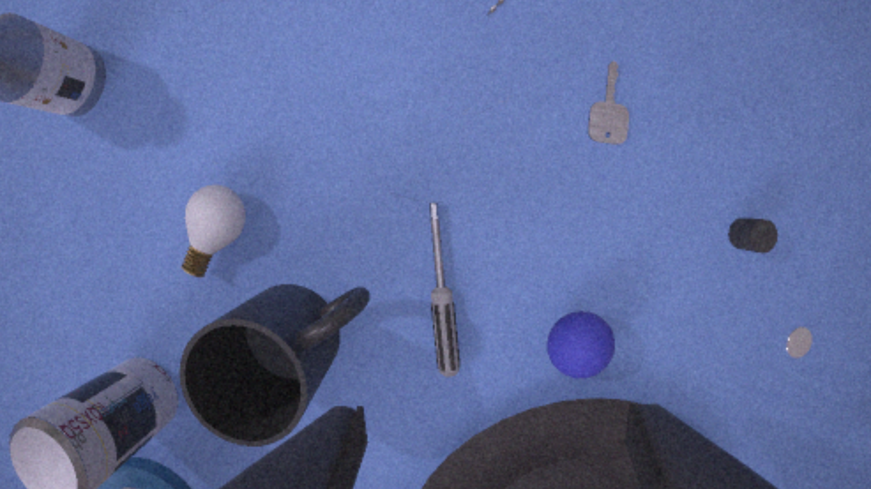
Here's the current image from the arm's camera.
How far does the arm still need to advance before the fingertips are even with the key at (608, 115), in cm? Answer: The key at (608, 115): 25.7 cm.
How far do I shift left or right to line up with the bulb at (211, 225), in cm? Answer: It comes to 16.6 cm left.
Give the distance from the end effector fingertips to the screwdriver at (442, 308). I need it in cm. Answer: About 22.1 cm from the screwdriver at (442, 308).
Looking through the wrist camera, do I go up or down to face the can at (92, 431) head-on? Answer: Looks like down.
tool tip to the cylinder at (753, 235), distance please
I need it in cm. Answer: It measures 28.1 cm.
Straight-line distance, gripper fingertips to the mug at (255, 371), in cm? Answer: Roughly 25.7 cm.
